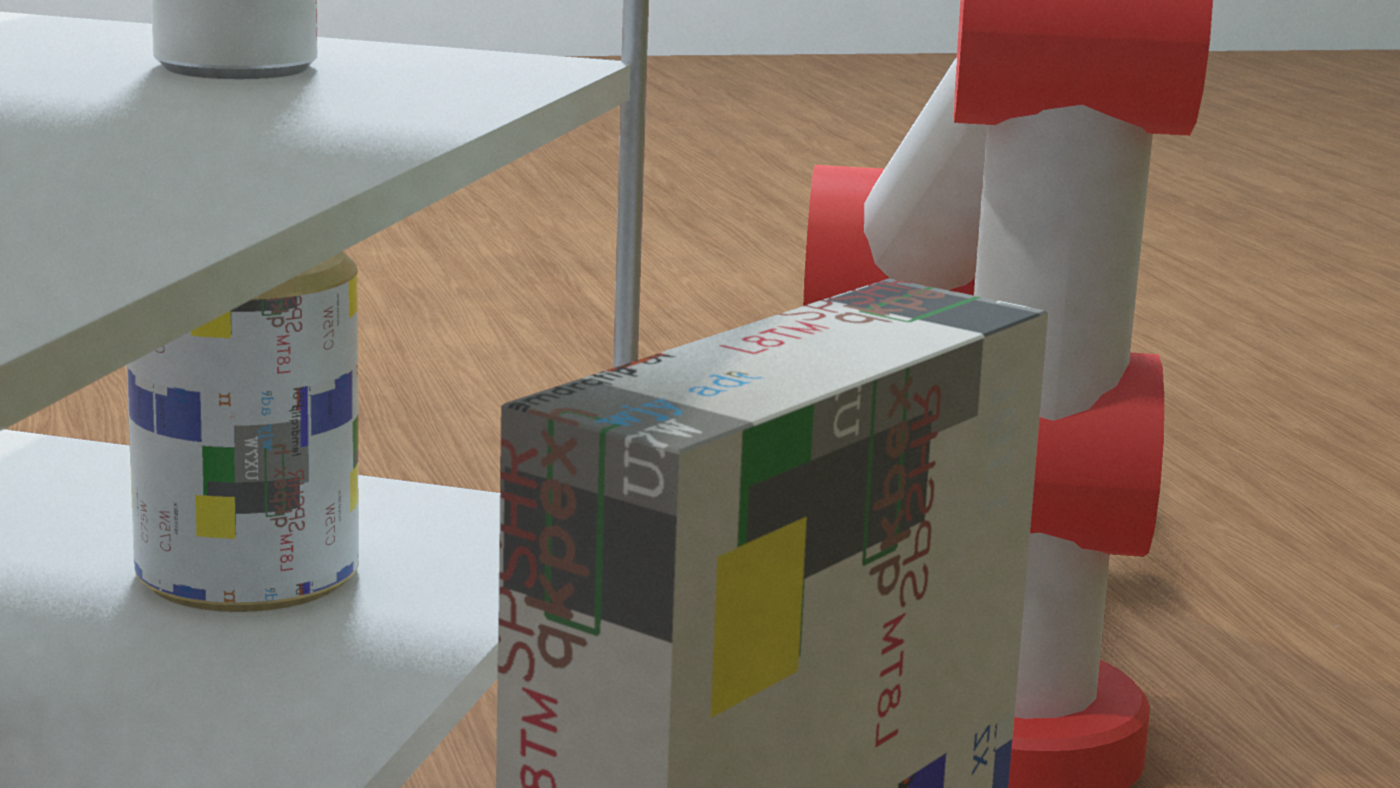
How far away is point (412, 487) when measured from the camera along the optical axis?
34.09 inches

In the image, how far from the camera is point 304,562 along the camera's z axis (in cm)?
74.4

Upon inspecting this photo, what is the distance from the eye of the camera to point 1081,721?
1028 millimetres

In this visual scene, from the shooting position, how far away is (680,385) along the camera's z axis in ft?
1.912

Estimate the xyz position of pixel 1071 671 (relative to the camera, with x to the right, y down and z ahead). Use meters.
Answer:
(0.165, 0.124, 1.028)

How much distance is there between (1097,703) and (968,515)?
1.376 feet

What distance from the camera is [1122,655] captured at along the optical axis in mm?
1191

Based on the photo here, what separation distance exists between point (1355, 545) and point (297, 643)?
0.820 m

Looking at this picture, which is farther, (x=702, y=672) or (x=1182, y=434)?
(x=1182, y=434)

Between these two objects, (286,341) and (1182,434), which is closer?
(286,341)

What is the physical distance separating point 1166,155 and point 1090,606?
1591 mm

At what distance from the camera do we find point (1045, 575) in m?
1.010

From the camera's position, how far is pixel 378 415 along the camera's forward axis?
5.029 ft

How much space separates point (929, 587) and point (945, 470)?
0.111ft

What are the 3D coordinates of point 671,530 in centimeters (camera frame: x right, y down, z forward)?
(-0.7, 3.2, 53.9)

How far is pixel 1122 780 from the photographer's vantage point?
1.030 metres

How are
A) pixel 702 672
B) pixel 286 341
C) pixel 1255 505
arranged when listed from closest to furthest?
pixel 702 672 → pixel 286 341 → pixel 1255 505

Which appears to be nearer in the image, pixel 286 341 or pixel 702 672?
pixel 702 672

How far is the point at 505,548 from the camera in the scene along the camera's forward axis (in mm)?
573

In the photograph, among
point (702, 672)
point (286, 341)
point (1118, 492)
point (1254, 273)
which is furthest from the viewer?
point (1254, 273)

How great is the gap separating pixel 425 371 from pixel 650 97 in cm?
119.6

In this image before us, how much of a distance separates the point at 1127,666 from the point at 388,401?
0.592 meters

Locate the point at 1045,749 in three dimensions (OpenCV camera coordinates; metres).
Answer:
(0.151, 0.155, 1.007)
